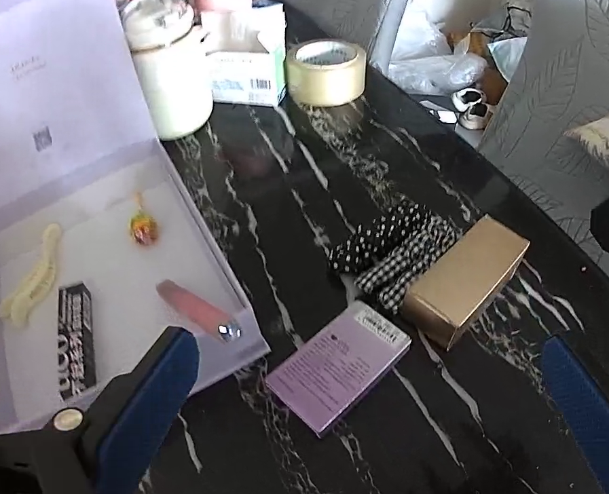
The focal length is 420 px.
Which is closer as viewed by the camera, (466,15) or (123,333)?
(123,333)

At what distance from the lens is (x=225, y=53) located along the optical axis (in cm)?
45.7

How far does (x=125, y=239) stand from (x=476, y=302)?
0.998ft

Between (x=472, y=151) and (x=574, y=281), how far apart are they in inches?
7.46

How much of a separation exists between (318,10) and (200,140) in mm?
455

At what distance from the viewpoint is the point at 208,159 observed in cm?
43.8

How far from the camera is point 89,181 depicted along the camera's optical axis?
36.2cm

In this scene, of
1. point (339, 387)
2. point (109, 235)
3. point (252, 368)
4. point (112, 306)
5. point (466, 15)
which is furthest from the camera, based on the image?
point (466, 15)

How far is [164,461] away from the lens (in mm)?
241

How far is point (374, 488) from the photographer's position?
22.4 centimetres

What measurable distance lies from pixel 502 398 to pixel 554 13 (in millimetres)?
485

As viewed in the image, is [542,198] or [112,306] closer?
[112,306]

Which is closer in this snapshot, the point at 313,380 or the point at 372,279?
the point at 313,380

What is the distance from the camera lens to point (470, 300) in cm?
26.0

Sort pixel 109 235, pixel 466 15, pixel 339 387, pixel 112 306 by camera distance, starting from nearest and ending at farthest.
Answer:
pixel 339 387
pixel 112 306
pixel 109 235
pixel 466 15

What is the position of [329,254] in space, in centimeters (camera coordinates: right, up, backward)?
(2.1, -0.6, -34.5)

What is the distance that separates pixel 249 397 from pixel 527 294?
0.228 m

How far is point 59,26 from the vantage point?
33.8 cm

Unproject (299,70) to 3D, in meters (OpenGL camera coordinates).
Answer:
(-0.011, 0.212, -0.472)

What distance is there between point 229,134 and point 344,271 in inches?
9.42

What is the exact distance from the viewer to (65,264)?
34.9 centimetres

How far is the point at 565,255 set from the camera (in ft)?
1.052

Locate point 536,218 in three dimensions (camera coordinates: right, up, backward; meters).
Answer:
(0.218, 0.024, -0.351)
